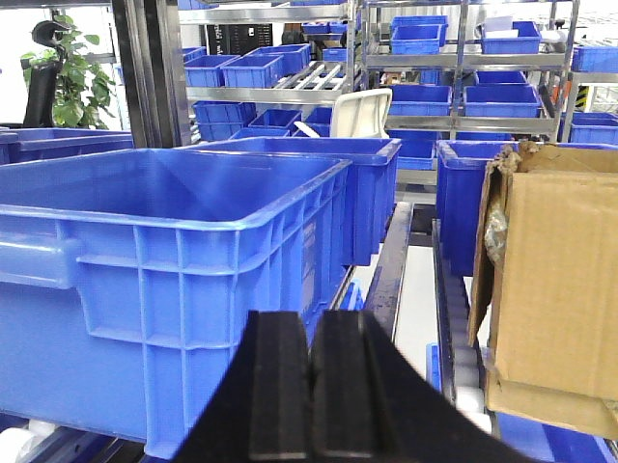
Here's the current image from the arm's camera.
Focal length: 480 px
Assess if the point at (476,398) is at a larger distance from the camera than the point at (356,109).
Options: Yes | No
No
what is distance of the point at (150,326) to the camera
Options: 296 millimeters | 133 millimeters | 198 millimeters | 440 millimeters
296 millimeters
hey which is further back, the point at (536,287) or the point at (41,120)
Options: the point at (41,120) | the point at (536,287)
the point at (41,120)
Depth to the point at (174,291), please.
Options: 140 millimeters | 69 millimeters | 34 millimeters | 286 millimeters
286 millimeters
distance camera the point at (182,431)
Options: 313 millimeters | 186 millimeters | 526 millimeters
313 millimeters
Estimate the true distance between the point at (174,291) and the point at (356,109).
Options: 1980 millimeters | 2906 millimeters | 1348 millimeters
1980 millimeters
